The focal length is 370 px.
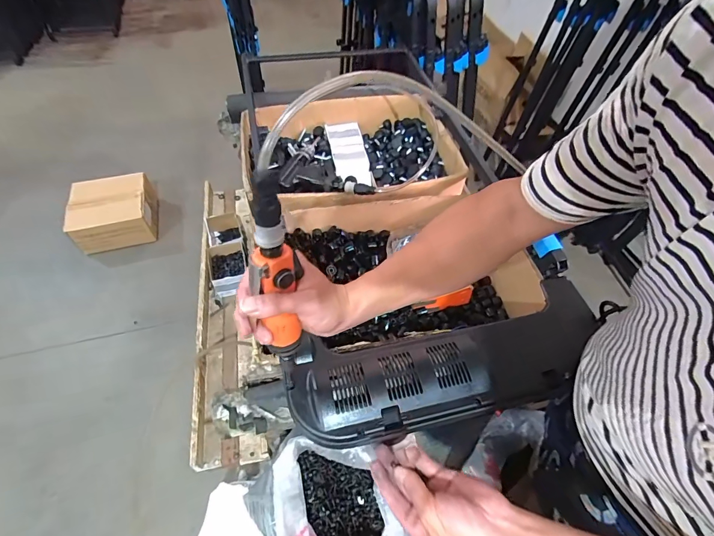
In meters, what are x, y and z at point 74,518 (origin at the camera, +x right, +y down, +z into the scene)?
(-0.877, 0.780, 1.163)

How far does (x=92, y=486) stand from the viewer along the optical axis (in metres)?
1.183

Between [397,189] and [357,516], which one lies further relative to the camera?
[397,189]

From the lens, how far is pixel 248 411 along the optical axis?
51.5cm

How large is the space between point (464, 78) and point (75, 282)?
190.5cm

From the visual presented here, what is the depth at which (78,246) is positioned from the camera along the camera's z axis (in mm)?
1762

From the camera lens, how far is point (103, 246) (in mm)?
1781

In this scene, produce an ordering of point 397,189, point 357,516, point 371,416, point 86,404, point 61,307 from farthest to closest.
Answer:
point 61,307
point 86,404
point 397,189
point 357,516
point 371,416

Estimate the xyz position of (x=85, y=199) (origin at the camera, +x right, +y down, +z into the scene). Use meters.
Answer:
(-1.308, -0.332, 1.803)

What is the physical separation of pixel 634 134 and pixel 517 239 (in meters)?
0.157

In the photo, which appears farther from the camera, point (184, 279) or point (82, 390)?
point (184, 279)

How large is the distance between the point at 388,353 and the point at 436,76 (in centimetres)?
111.2

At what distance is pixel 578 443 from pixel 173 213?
2.040 meters

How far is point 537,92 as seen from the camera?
6.401 ft

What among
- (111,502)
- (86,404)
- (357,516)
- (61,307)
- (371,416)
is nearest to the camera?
(371,416)

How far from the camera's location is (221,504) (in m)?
0.877

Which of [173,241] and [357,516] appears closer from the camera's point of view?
[357,516]

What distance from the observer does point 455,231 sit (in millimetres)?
421

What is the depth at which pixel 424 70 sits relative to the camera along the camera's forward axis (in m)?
1.288

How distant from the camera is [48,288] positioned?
168.6 centimetres

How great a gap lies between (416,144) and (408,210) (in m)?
0.282

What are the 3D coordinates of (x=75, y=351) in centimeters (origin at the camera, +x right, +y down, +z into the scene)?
(-109.7, 32.7, 145.8)

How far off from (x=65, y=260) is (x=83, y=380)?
0.651m
